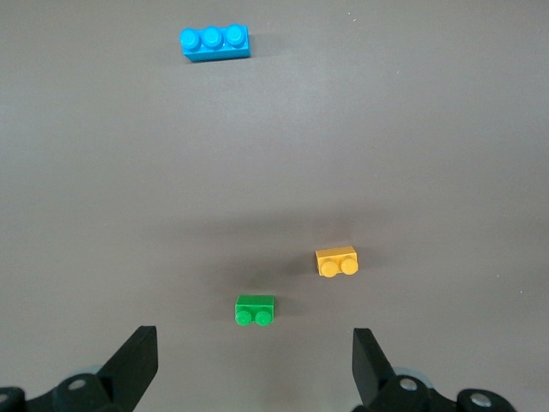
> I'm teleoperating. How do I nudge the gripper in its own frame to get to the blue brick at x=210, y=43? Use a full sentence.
Move 8.2 centimeters to the left, 26.5 centimeters up and 31.5 centimeters forward.
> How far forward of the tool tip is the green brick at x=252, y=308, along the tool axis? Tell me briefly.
The green brick at x=252, y=308 is 37.0 centimeters ahead.
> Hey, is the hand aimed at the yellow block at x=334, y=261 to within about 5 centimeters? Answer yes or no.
No.
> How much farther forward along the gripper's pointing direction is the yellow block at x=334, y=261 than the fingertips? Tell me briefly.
Approximately 35.7 centimeters.
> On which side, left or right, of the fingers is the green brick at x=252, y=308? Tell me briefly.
Going by the photo, left.
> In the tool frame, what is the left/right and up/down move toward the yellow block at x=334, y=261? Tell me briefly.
Move 10.1 centimeters to the right and 5.0 centimeters down.
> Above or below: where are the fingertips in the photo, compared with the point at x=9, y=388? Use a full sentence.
In the photo, the fingertips are above the point at x=9, y=388.
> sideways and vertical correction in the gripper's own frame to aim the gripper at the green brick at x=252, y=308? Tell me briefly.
Shift 3.1 centimeters to the left and 13.3 centimeters down.
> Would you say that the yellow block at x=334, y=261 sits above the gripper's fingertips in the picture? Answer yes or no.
Yes.
